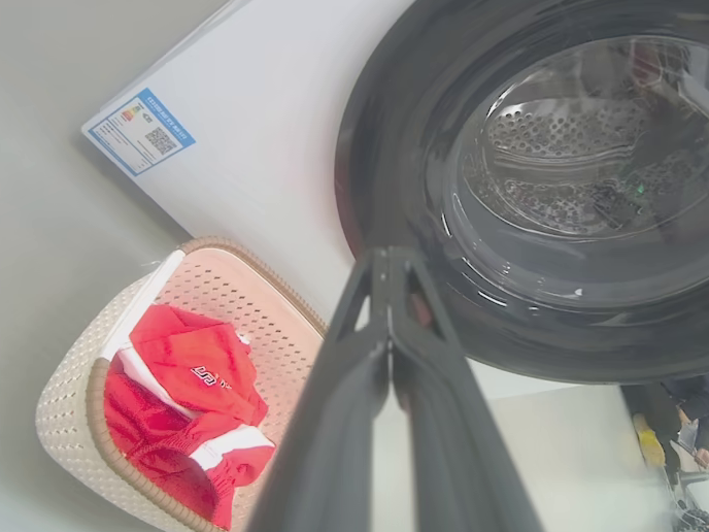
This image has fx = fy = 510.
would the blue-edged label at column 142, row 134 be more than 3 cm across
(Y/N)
Y
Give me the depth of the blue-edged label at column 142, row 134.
51.8 cm
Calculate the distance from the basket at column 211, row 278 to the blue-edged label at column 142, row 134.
16.7 cm
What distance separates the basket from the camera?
54.2 cm
